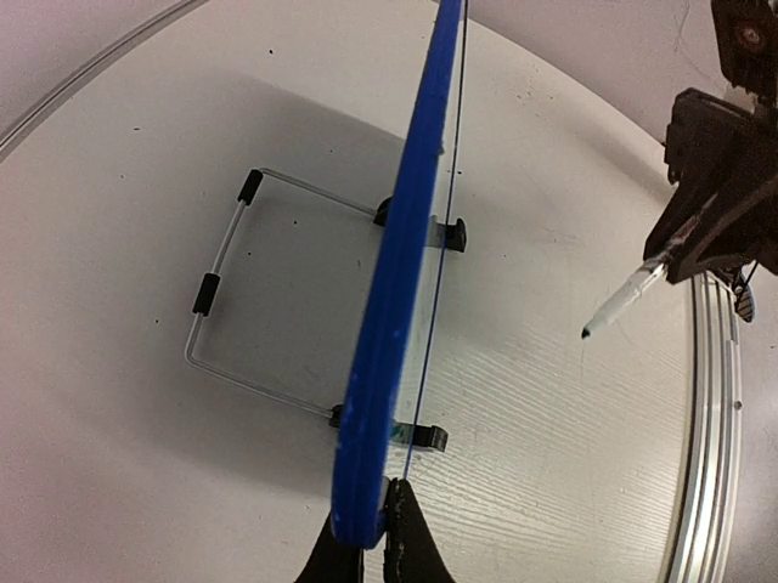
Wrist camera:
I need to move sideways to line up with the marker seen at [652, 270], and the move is 4 in right.
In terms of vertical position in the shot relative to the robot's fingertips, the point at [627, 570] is further down.
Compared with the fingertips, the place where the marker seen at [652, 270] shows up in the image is higher.
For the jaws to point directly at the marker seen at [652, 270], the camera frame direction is up.
